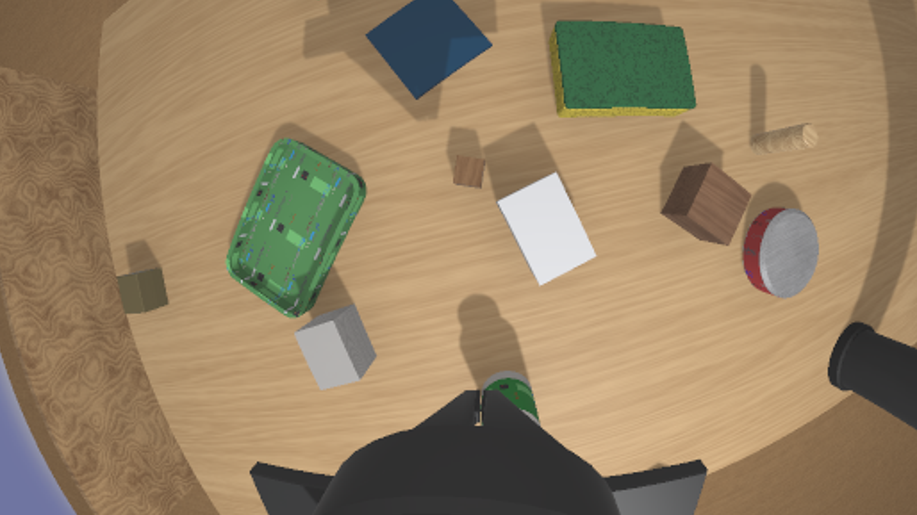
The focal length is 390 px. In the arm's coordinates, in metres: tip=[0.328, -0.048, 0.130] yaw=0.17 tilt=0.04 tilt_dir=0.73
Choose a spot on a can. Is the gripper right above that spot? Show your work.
Can: pixel (780, 252)
Where the gripper would land: (484, 297)
Gap right in the image: about 0.268 m
Gap up in the image: about 0.027 m
Image right, in the arm's axes = (cos(yaw), sin(yaw)) = (cos(0.17), sin(0.17)) = (0.986, 0.169)
Image up, in the arm's axes = (-sin(yaw), cos(yaw)) = (-0.169, 0.986)
Move = gap right * image right + gap up * image up = 0.268 * (0.986, 0.169) + 0.027 * (-0.169, 0.986) = (0.260, 0.072) m
Goal = tip + move = (0.328, -0.048) + (0.260, 0.072) = (0.588, 0.024) m
Distance to move = sqrt(0.260^2 + 0.072^2) = 0.270 m
Lined up (within 0.02 m)? 0.270 >= 0.02, so no
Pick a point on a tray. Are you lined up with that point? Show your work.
Tray: pixel (293, 227)
Where the gripper would land: (484, 297)
Gap right in the image: about -0.164 m
Gap up in the image: about 0.067 m
Image right, in the arm's axes = (cos(yaw), sin(yaw)) = (cos(0.17), sin(0.17)) = (0.986, 0.169)
Image up, in the arm's axes = (-sin(yaw), cos(yaw)) = (-0.169, 0.986)
Move = gap right * image right + gap up * image up = -0.164 * (0.986, 0.169) + 0.067 * (-0.169, 0.986) = (-0.173, 0.038) m
Goal = tip + move = (0.328, -0.048) + (-0.173, 0.038) = (0.155, -0.010) m
Distance to move = sqrt((-0.173)^2 + 0.038^2) = 0.177 m
Lined up (within 0.02 m)? 0.177 >= 0.02, so no
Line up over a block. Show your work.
Block: pixel (546, 228)
Where the gripper would land: (484, 297)
Gap right in the image: about 0.045 m
Gap up in the image: about 0.058 m
Image right, in the arm's axes = (cos(yaw), sin(yaw)) = (cos(0.17), sin(0.17)) = (0.986, 0.169)
Image up, in the arm's axes = (-sin(yaw), cos(yaw)) = (-0.169, 0.986)
Move = gap right * image right + gap up * image up = 0.045 * (0.986, 0.169) + 0.058 * (-0.169, 0.986) = (0.035, 0.065) m
Goal = tip + move = (0.328, -0.048) + (0.035, 0.065) = (0.363, 0.017) m
Distance to move = sqrt(0.035^2 + 0.065^2) = 0.074 m
Lined up to begin with (within 0.02 m)? 0.074 >= 0.02, so no
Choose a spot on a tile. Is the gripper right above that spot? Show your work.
Tile: pixel (429, 41)
Where the gripper would land: (484, 297)
Gap right in the image: about -0.037 m
Gap up in the image: about 0.216 m
Image right, in the arm's axes = (cos(yaw), sin(yaw)) = (cos(0.17), sin(0.17)) = (0.986, 0.169)
Image up, in the arm's axes = (-sin(yaw), cos(yaw)) = (-0.169, 0.986)
Move = gap right * image right + gap up * image up = -0.037 * (0.986, 0.169) + 0.216 * (-0.169, 0.986) = (-0.073, 0.207) m
Goal = tip + move = (0.328, -0.048) + (-0.073, 0.207) = (0.255, 0.159) m
Distance to move = sqrt((-0.073)^2 + 0.207^2) = 0.219 m
Lined up (within 0.02 m)? 0.219 >= 0.02, so no
